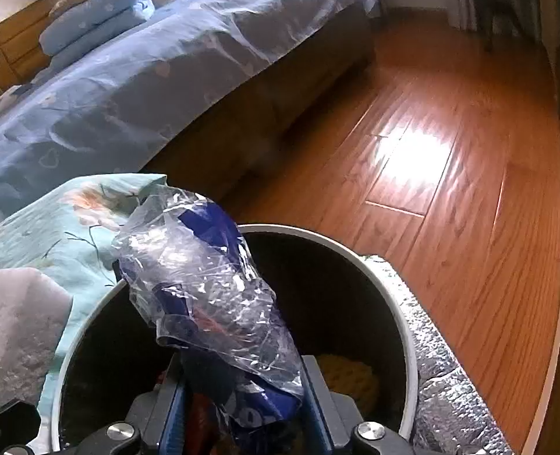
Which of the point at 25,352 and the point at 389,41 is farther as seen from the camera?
the point at 389,41

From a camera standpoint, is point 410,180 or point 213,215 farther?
point 410,180

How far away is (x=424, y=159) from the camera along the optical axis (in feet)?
3.06

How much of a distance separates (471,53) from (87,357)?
1.81 metres

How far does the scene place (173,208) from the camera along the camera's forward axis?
128 millimetres

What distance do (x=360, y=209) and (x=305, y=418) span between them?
80.2 cm

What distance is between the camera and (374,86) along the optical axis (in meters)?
1.29

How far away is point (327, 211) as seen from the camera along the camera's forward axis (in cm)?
88.7

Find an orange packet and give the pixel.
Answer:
[202, 454]

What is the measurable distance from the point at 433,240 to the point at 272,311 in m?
0.71

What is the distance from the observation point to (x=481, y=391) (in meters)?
0.49

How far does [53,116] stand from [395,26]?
75.36 inches

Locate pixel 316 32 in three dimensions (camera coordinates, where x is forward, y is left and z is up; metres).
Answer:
(1.078, -0.139, 0.654)

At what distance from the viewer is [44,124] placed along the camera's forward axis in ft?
1.76

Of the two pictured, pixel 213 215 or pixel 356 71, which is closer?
pixel 213 215

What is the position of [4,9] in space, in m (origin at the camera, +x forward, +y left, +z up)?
(1.626, 1.841, 1.661)

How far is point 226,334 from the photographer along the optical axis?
9.9 cm

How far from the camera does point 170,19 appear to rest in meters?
0.75
